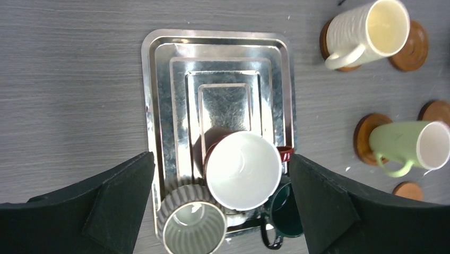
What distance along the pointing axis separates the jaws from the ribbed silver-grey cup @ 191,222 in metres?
0.037

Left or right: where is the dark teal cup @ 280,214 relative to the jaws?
right

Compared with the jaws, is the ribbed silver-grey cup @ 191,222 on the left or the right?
left

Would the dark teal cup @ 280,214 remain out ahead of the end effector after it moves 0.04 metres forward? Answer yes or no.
Yes.

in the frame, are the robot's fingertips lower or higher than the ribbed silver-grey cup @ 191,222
Higher.

